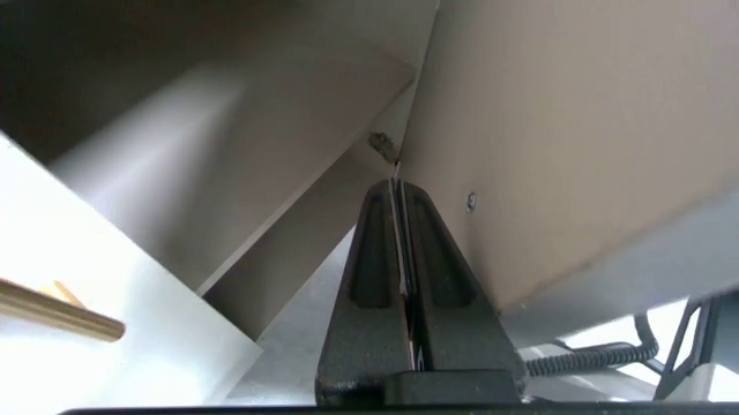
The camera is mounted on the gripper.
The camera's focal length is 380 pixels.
1. At what distance from the camera does the spot at pixel x=704, y=314 appear in centimeters? Digits only.
35.2
2. The spot at pixel x=577, y=390 is how far from the camera in centimeters? Digits only.
52.4
3. Is the spot at pixel x=635, y=368 nearer the camera than the spot at pixel x=684, y=346 is? (yes/no)
no
4. Tell me the distance between the camera and the spot at pixel x=561, y=376. Report lengths in centimeters. Digits only.
52.3
5. How far is the spot at pixel x=544, y=374 from me, looking through this camera in centimeters? Digits only.
51.6
